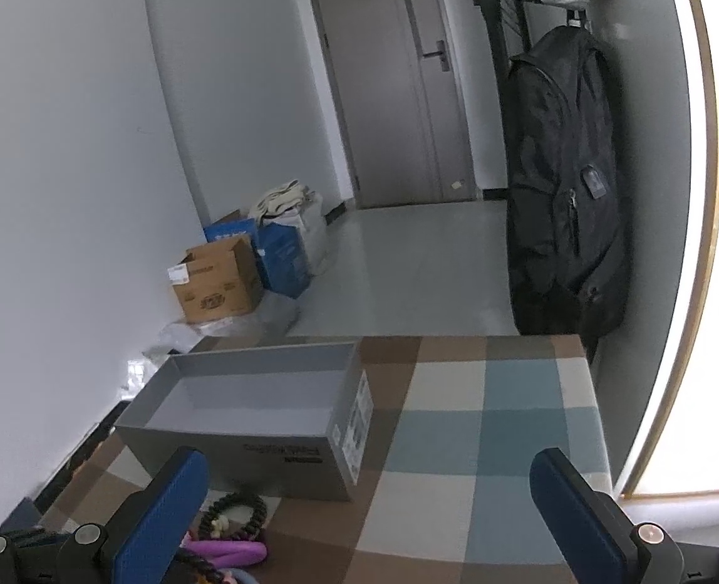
The depth of the checkered worktop located at (x=486, y=466) is 0.23 m.
The depth of the surface at (x=116, y=391) is 1.03 m.
From the viewpoint of this photo, the surface at (x=433, y=529) is 0.19 m away.
